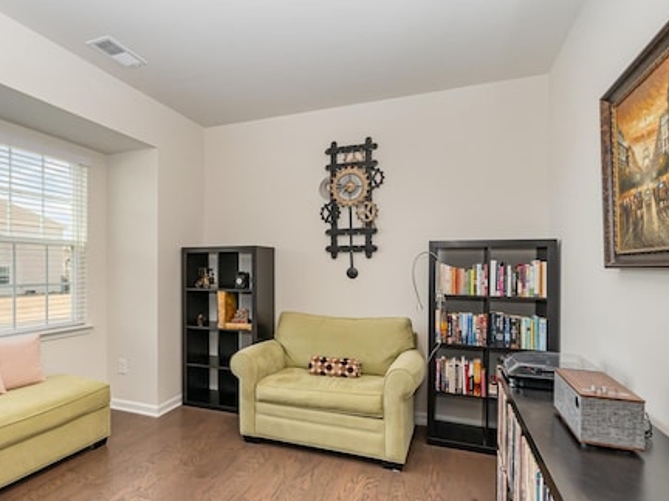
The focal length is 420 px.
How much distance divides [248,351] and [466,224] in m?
1.99

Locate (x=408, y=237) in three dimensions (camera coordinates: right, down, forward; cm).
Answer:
(59, -10, 365)

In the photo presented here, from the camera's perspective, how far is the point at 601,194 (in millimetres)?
2180

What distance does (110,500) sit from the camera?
7.01 ft

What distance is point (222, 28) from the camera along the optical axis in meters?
2.53

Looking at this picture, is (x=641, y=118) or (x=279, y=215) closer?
(x=641, y=118)

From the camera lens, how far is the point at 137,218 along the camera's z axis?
3574 millimetres

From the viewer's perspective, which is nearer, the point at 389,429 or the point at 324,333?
the point at 389,429

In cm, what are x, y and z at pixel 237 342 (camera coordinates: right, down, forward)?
(-93, 87, 387)

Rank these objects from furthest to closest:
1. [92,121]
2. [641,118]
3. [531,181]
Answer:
[531,181]
[92,121]
[641,118]

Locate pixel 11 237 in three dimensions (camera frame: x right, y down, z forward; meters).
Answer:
(-2.38, -0.10, 2.86)

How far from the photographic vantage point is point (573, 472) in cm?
117

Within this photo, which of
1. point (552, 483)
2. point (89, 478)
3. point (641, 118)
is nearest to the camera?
point (552, 483)

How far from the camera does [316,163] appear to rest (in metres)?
3.91

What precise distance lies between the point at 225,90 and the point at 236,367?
2184 mm

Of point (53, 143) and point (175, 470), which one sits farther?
point (53, 143)

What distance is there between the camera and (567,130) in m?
2.84

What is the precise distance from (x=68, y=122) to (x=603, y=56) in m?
3.22

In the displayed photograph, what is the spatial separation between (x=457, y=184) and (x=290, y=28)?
1.79 m

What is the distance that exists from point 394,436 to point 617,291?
1.45 m

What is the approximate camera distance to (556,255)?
117 inches

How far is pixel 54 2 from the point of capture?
218cm

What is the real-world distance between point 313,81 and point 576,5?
65.0 inches
